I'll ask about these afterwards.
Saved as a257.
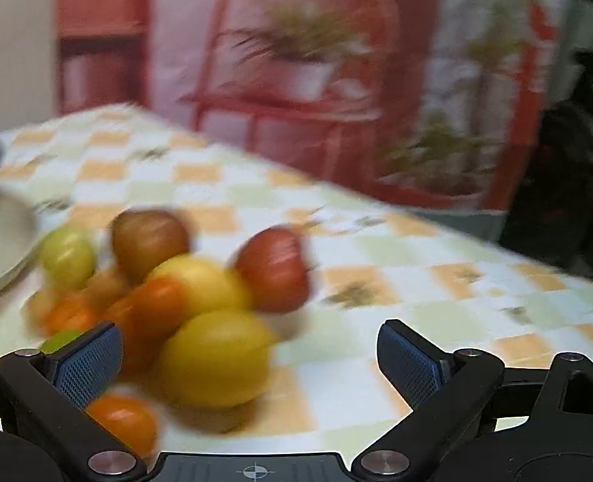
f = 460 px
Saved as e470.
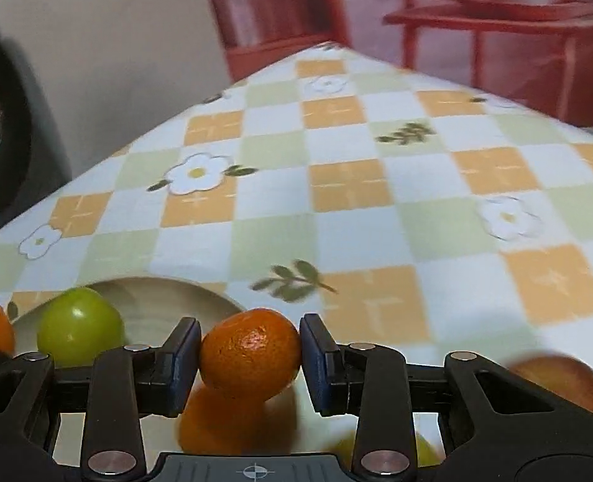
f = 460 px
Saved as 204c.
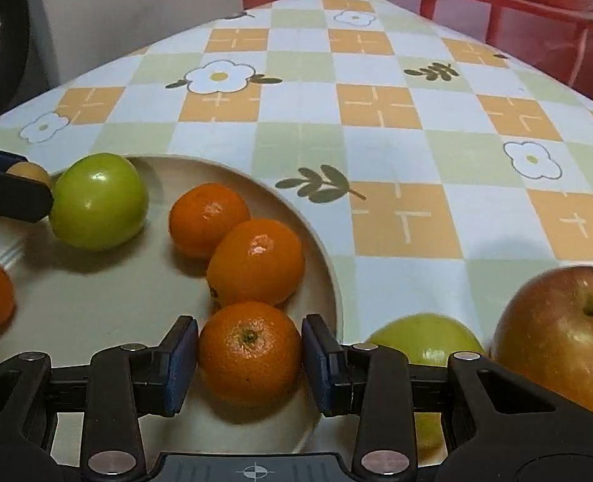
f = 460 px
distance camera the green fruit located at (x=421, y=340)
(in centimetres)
14.3 cm.
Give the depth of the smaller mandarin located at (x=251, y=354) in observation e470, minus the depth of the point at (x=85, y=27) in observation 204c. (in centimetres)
-90.5 cm.
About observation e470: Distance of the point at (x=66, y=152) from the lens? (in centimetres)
123.5 cm.
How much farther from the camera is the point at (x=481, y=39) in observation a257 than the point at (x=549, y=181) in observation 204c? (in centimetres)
75.8 cm.
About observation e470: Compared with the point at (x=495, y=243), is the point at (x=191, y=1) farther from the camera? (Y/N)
Y.
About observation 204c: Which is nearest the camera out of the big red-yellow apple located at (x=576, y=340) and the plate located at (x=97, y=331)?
The big red-yellow apple.
